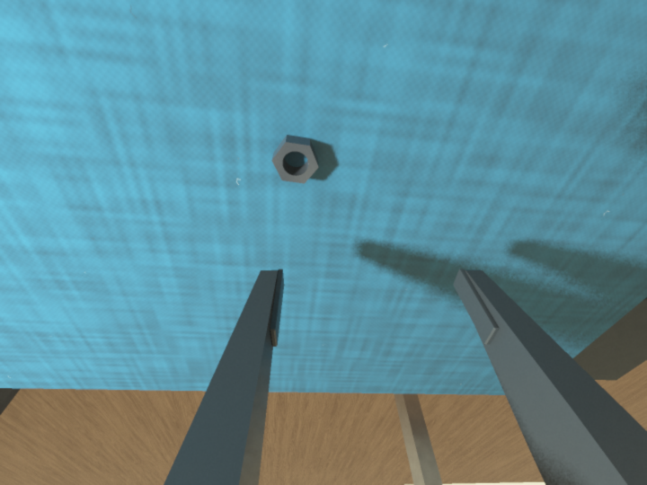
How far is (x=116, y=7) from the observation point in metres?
0.09

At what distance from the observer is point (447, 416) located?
237.9cm

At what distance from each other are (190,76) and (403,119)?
79 mm

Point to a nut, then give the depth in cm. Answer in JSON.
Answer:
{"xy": [292, 171], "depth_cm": 12.1}

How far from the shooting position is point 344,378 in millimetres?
242

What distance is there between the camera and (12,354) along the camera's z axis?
7.98 inches

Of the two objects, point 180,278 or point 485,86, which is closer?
point 485,86

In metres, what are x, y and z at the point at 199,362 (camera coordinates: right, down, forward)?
(-0.092, 0.089, 0.218)

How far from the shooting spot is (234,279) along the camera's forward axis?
0.17 m

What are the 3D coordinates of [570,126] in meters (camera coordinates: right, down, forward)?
(0.100, -0.047, 0.119)

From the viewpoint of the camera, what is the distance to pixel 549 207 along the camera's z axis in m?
0.14

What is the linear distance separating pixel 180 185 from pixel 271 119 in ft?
0.17

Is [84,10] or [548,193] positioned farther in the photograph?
[548,193]

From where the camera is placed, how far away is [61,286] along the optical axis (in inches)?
6.44

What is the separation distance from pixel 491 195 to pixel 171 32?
143mm

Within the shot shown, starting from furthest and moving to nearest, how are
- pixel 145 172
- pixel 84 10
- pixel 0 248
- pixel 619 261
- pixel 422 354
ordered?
pixel 422 354
pixel 619 261
pixel 0 248
pixel 145 172
pixel 84 10

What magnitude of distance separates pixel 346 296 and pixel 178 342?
0.399ft

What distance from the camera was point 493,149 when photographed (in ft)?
0.41
